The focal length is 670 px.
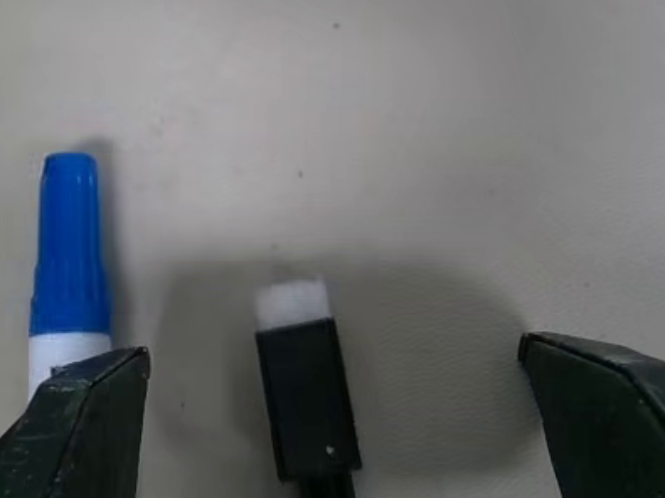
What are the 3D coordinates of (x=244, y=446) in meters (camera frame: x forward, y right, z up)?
(0.107, -0.014, -0.033)

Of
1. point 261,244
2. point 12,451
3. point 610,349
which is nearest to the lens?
point 12,451

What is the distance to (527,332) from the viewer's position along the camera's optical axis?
0.366 ft

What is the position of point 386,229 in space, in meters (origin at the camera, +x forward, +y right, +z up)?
(0.116, 0.009, 0.003)

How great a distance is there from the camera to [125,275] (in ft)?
0.378

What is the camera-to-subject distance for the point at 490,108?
122 mm

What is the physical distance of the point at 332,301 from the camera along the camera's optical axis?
113 mm

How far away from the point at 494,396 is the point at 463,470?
0.013 m

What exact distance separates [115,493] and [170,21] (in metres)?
0.091

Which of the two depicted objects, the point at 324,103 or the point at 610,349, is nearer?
the point at 610,349

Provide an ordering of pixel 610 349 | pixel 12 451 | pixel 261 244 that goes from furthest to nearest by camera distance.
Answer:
pixel 261 244, pixel 610 349, pixel 12 451

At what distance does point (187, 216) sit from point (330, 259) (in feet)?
0.088

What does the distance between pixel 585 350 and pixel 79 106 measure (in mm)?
98

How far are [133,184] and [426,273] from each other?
5.5cm

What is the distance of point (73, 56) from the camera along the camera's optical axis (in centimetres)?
12.8

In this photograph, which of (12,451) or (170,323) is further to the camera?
(170,323)

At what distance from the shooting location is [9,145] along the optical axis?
12.3cm

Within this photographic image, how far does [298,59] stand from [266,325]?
0.050 metres

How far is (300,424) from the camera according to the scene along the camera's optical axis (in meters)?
0.101

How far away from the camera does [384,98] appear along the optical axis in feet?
0.403

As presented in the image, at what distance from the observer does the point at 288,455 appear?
10.0 cm

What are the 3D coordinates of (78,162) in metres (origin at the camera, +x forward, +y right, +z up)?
(0.112, -0.044, 0.015)
